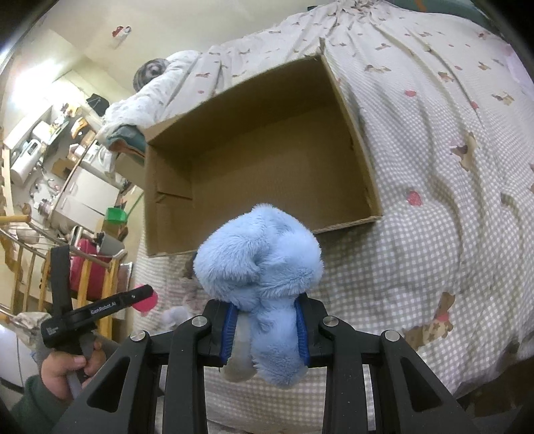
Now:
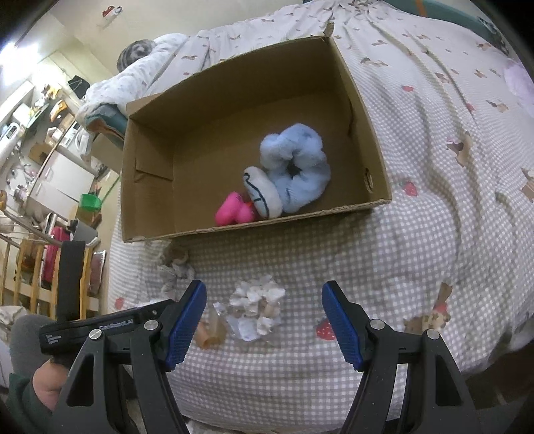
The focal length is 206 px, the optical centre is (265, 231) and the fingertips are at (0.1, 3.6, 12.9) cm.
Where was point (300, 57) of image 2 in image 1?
[299, 77]
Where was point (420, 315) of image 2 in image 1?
[420, 324]
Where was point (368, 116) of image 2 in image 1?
[365, 130]
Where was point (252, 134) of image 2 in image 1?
[264, 153]
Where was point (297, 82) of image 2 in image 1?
[301, 100]
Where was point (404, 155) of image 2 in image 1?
[408, 164]
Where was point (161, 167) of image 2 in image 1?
[180, 187]
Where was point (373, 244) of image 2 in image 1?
[373, 257]
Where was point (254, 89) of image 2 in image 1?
[262, 111]
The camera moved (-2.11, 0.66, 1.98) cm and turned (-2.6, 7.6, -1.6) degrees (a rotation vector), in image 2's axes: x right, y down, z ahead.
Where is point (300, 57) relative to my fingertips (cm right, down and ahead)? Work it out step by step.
Same point in image 1: (299, 77)
Lens distortion: too large to triangulate
Depth by eye ≈ 16.5 cm
Right of the camera ≈ 3.9 cm
Down from the camera ≈ -19.4 cm
Offset = (right, down, depth) − fingertips = (3.9, -19.4, 16.5) − (0.1, 3.6, 12.9) = (3.8, -23.0, 3.6) cm
Would the fingertips close on that exact spot? no
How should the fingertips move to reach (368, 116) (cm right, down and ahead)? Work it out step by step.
Same point in image 1: (365, 130)
Lens distortion: too large to triangulate
Depth by eye ≈ 12.8 cm
Right of the camera ≈ 8.1 cm
Down from the camera ≈ -9.1 cm
Offset = (right, down, depth) − fingertips = (8.1, -9.1, 12.8) − (0.1, 3.6, 12.9) = (8.0, -12.7, -0.1) cm
Would the fingertips close on that exact spot? no
